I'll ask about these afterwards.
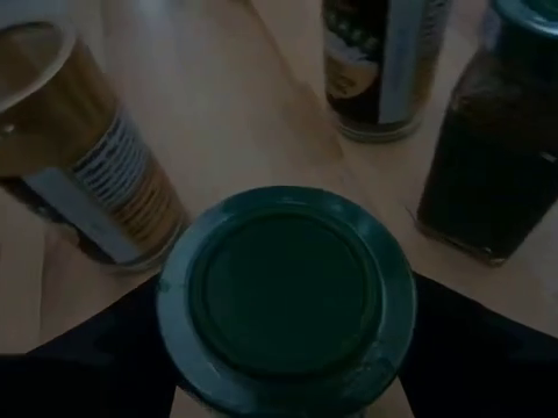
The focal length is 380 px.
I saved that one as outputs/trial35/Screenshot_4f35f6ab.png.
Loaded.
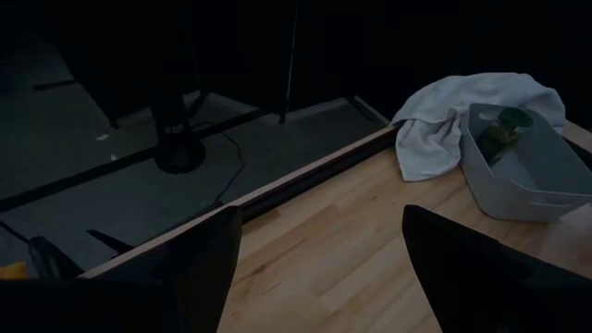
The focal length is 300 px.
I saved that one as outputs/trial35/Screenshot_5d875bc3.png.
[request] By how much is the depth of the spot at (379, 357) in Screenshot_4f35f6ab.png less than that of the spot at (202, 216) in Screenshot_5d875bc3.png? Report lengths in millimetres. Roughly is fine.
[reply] 332 millimeters
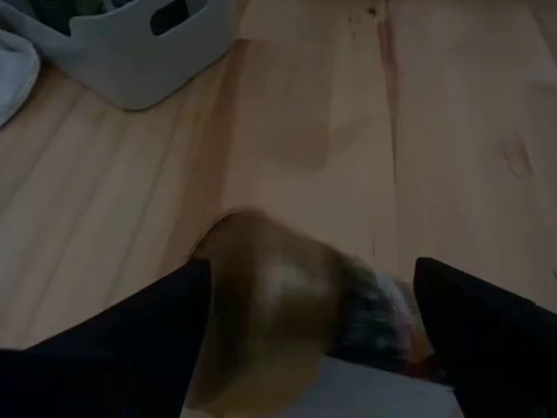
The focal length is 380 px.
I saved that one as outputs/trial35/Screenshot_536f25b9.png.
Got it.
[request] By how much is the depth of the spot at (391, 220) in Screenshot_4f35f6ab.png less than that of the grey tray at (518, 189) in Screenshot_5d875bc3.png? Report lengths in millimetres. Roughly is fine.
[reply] 215 millimeters
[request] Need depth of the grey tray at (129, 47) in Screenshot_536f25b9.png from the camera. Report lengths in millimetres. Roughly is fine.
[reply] 263 millimeters
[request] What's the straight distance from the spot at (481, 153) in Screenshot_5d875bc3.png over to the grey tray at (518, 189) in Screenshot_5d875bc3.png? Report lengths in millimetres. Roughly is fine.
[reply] 98 millimeters
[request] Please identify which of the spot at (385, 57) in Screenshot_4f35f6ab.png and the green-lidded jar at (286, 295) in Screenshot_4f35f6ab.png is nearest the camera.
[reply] the green-lidded jar at (286, 295) in Screenshot_4f35f6ab.png
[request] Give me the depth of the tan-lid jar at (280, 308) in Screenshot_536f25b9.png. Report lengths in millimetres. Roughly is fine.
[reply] 101 millimeters
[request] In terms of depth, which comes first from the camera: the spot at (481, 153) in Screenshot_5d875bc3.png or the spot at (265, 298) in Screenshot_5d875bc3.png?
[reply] the spot at (265, 298) in Screenshot_5d875bc3.png
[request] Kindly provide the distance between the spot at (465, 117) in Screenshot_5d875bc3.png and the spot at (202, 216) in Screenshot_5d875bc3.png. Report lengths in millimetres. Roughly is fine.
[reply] 464 millimeters
